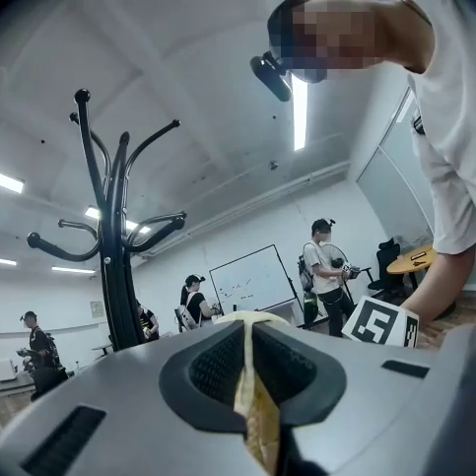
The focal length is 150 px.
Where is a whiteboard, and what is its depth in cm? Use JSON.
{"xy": [252, 283], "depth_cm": 232.2}
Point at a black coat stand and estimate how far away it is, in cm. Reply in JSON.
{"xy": [114, 245], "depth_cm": 20.9}
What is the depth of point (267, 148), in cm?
287.4
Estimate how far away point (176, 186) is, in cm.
297.5
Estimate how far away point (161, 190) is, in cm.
285.9
